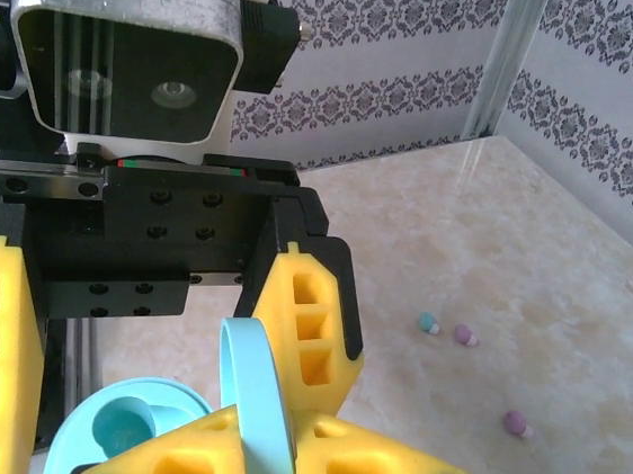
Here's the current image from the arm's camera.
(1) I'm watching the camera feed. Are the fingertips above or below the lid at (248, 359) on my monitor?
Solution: below
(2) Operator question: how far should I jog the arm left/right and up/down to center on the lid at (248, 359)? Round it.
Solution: 1 cm left, 2 cm up
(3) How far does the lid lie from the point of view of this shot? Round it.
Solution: approximately 8 cm
